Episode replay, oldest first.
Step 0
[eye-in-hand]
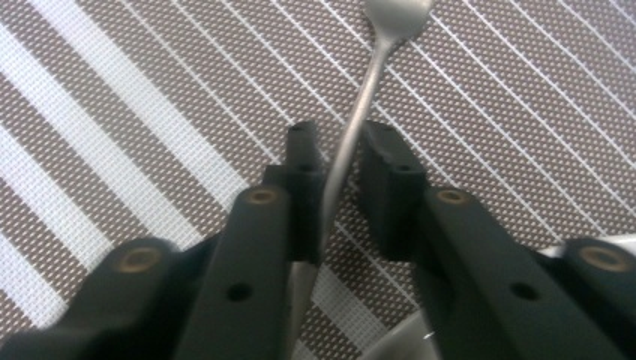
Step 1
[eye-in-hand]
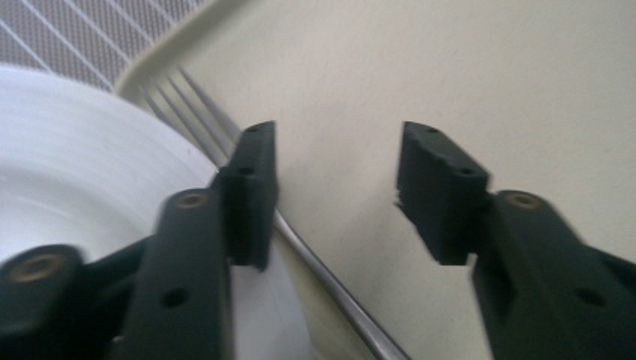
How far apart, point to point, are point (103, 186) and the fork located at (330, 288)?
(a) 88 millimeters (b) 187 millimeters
a
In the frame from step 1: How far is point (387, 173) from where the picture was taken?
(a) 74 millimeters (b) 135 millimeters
b
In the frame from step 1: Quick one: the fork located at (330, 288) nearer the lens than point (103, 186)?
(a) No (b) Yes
a
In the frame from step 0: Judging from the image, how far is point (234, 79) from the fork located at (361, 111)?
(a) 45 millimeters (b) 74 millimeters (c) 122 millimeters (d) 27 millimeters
a
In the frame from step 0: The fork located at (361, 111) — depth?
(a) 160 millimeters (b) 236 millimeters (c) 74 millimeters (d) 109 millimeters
d
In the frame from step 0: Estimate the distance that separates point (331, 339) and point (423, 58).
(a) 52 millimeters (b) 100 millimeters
b
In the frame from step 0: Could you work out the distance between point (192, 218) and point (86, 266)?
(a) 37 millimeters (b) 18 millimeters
a
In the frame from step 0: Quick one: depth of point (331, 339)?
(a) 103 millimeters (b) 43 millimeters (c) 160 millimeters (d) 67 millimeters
a
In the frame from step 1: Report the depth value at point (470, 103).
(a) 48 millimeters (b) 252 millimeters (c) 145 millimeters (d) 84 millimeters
c
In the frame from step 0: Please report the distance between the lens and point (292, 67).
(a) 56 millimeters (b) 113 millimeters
b
